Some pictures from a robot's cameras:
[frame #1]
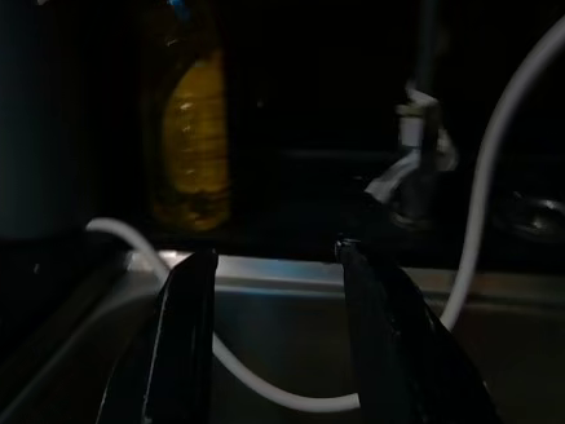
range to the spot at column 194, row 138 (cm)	46.4
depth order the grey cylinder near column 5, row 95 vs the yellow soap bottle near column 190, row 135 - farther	yellow soap bottle
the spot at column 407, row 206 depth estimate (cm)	45.9
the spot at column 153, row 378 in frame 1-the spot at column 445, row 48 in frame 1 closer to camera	spot at column 153, row 378 in frame 1
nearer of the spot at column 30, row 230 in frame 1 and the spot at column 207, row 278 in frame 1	spot at column 207, row 278 in frame 1
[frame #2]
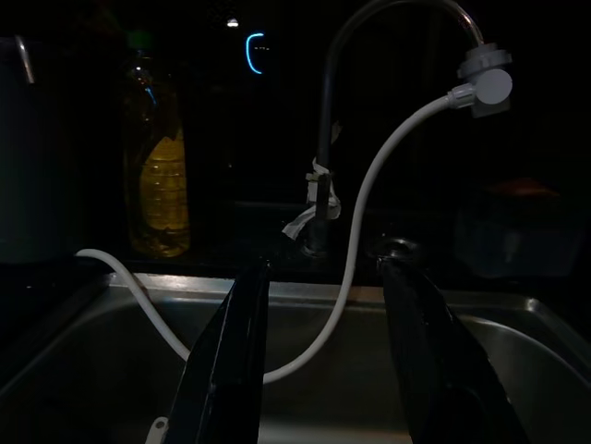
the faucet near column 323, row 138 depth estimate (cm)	43.7
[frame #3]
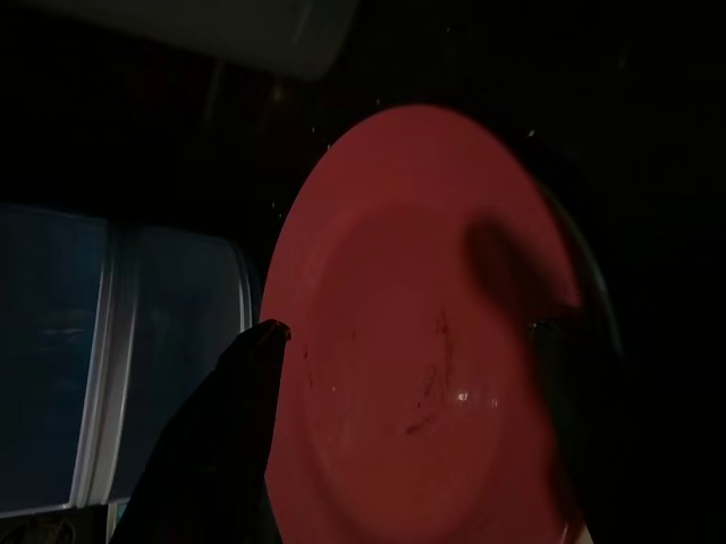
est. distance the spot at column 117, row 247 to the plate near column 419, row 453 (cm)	26.0
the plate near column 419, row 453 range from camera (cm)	17.4
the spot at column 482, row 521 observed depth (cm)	13.8
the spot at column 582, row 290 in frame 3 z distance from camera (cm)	12.1
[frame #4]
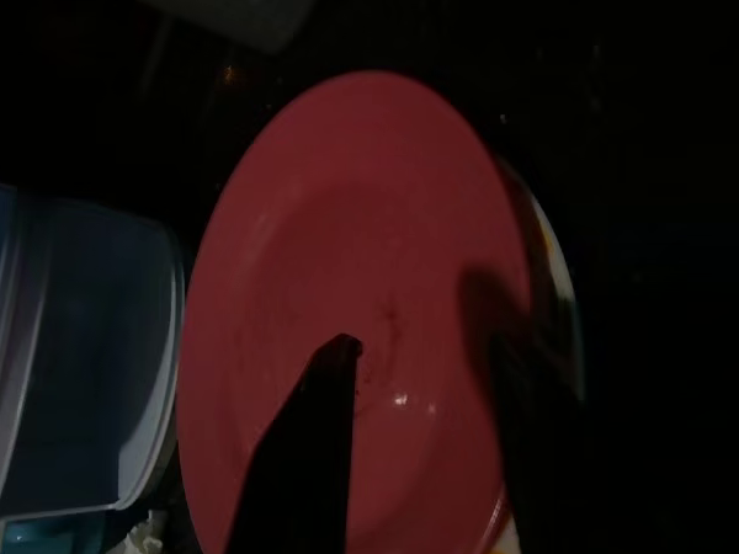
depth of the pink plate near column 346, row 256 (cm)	19.9
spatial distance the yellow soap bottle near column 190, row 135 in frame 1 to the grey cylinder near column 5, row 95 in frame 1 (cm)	15.5
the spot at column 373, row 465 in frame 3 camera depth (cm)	19.6
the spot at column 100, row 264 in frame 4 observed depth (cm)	32.4
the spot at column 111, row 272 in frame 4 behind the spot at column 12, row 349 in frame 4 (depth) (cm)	5.4
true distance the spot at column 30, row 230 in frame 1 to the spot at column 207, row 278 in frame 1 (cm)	41.0
